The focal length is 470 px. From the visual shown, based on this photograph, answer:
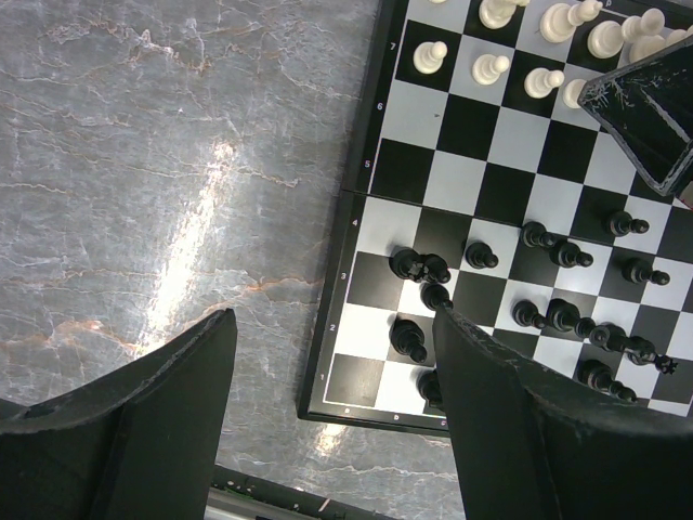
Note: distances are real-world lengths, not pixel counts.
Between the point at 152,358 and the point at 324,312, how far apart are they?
18.0cm

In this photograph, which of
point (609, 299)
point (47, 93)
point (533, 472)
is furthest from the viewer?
point (609, 299)

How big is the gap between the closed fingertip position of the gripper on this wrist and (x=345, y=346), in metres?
0.136

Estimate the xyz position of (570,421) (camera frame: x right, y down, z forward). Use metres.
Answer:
(0.031, 0.022, 0.064)

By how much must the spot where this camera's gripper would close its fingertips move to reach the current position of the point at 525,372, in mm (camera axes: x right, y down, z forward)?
(39, 3, -56)

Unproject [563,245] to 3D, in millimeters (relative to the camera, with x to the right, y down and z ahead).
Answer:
(131, -9, 283)

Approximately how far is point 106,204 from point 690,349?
38.4cm

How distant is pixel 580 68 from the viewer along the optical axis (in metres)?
0.268

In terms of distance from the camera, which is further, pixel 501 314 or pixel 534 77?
pixel 501 314

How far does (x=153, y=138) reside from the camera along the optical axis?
0.259 metres

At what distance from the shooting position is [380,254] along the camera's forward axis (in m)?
0.273

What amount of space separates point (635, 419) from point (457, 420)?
0.060 meters

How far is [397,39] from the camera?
251mm

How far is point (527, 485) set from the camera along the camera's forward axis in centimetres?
7.8

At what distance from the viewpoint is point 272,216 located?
27.6cm

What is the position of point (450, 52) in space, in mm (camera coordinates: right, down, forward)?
(57, -114, 256)

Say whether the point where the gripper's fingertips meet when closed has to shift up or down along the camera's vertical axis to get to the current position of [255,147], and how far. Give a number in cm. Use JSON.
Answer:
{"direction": "up", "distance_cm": 8.3}

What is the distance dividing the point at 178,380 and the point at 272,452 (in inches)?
9.34

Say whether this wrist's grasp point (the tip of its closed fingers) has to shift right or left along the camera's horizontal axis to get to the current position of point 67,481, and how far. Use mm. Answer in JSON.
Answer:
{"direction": "left", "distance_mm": 30}

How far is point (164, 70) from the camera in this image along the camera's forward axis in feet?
0.830

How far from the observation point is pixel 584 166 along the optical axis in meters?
0.280

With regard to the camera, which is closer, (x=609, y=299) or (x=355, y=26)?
(x=355, y=26)

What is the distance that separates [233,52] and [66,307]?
17.6 centimetres

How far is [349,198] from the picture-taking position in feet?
0.870

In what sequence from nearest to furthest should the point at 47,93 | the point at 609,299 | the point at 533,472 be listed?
the point at 533,472 < the point at 47,93 < the point at 609,299

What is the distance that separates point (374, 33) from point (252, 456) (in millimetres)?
272
